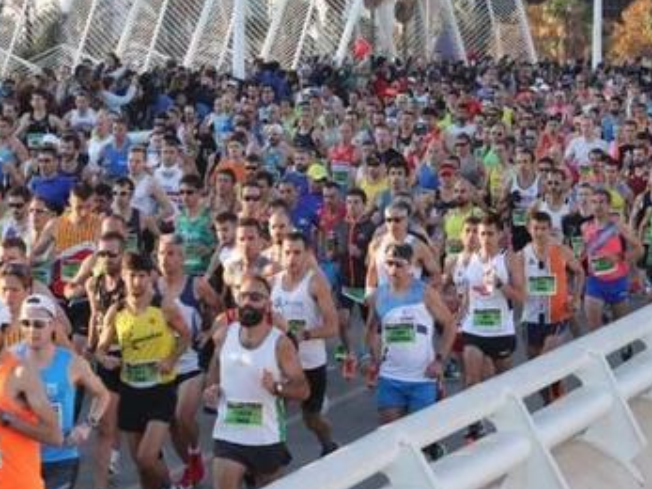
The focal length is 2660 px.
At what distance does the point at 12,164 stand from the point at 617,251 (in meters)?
5.27

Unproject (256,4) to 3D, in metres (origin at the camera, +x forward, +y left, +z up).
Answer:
(65.03, 1.70, 5.88)

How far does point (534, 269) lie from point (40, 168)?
466 cm

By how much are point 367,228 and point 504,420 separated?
27.5ft

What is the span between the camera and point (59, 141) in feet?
65.8

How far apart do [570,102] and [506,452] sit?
1185 inches

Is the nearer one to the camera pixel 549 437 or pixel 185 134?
pixel 549 437

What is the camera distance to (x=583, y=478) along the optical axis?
10048mm

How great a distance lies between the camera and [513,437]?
898 centimetres

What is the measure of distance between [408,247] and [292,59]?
48930 millimetres

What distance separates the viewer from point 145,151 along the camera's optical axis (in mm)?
19905

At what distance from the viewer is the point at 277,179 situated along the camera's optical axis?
19.9 metres

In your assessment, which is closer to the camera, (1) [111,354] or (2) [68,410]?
(2) [68,410]

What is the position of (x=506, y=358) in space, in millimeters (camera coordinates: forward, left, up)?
(15048, -1016, -640)

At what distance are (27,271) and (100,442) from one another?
6.70ft

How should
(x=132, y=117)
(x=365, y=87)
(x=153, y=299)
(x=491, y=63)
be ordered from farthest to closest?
(x=491, y=63) > (x=365, y=87) > (x=132, y=117) > (x=153, y=299)

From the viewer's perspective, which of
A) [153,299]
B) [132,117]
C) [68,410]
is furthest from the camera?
[132,117]

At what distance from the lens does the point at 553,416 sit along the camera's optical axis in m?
9.71

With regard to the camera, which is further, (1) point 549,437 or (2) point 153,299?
(2) point 153,299

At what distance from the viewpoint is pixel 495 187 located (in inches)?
848

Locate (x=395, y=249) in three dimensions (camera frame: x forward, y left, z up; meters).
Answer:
(13.11, -0.34, -0.02)

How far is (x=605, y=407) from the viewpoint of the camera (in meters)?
10.3

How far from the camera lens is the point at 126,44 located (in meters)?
63.0
